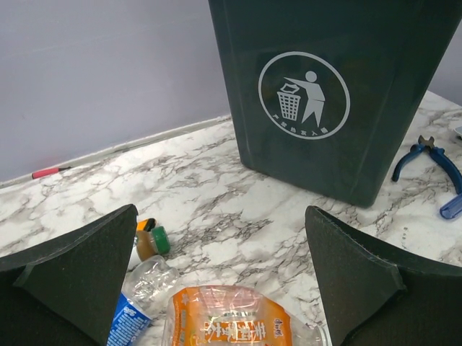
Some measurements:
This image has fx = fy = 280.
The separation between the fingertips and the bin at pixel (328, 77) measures 27 centimeters.
